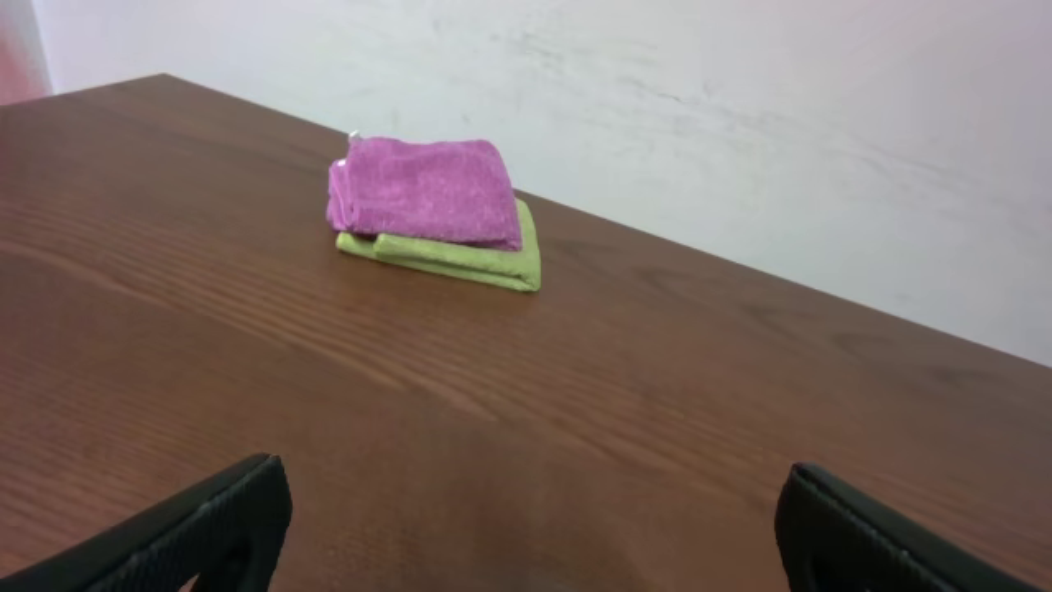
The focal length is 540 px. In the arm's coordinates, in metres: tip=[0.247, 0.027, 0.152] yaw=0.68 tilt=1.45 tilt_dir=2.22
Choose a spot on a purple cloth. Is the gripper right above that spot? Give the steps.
Purple cloth: at (411, 189)
Where the gripper would land: below the image
Error right in the image ≈ -0.073 m
Error up in the image ≈ 0.355 m
Image right, in the arm's axes = (cos(yaw), sin(yaw)) = (cos(0.68), sin(0.68)) = (0.778, 0.629)
Image up, in the arm's axes = (-sin(yaw), cos(yaw)) = (-0.629, 0.778)
Move = error right × image right + error up × image up = -0.073 × (0.778, 0.629) + 0.355 × (-0.629, 0.778) = (-0.280, 0.230) m
Goal = tip + move = (0.247, 0.027) + (-0.280, 0.230) = (-0.033, 0.257) m
Length of the move = √((-0.280)² + 0.230²) = 0.362 m
Lined up (within 0.02 m)? 0.362 ≥ 0.02, so no
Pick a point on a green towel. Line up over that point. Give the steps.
Green towel: at (502, 268)
Where the gripper would land: below the image
Error right in the image ≈ 0.013 m
Error up in the image ≈ 0.320 m
Image right, in the arm's axes = (cos(yaw), sin(yaw)) = (cos(0.68), sin(0.68)) = (0.778, 0.629)
Image up, in the arm's axes = (-sin(yaw), cos(yaw)) = (-0.629, 0.778)
Move = error right × image right + error up × image up = 0.013 × (0.778, 0.629) + 0.320 × (-0.629, 0.778) = (-0.191, 0.257) m
Goal = tip + move = (0.247, 0.027) + (-0.191, 0.257) = (0.056, 0.284) m
Length of the move = √((-0.191)² + 0.257²) = 0.320 m
Already lined up (within 0.02 m)? 0.320 ≥ 0.02, so no
